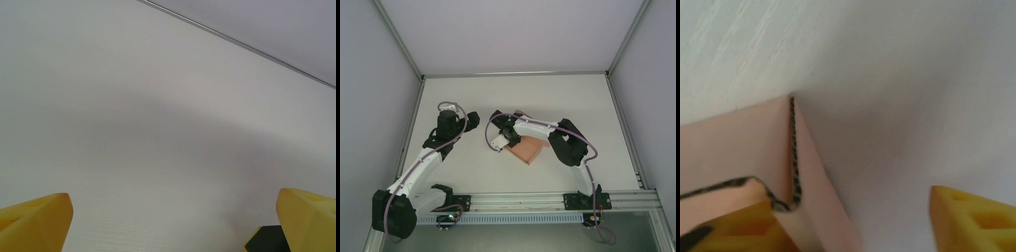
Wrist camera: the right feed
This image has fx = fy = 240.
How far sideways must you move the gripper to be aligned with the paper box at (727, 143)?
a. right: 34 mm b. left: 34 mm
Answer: b
